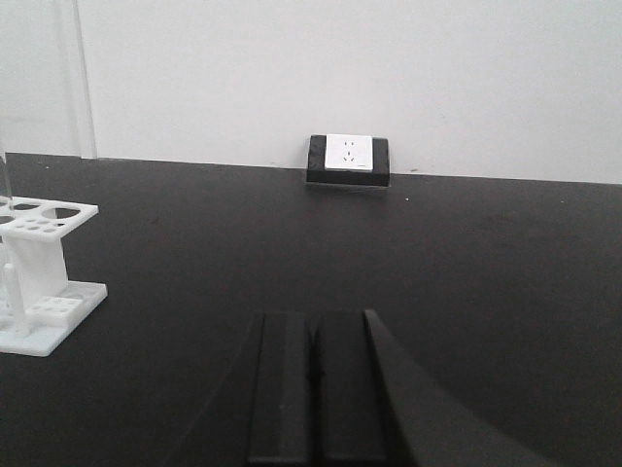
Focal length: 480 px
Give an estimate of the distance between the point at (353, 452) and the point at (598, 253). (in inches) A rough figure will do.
Approximately 25 inches
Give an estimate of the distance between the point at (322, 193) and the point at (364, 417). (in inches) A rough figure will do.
Approximately 27 inches
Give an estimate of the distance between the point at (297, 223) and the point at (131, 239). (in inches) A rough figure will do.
Approximately 8 inches
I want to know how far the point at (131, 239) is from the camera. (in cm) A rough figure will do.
Approximately 57 centimeters
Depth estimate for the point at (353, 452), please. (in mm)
Approximately 73 millimeters
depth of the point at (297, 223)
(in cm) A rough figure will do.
Approximately 64 centimeters
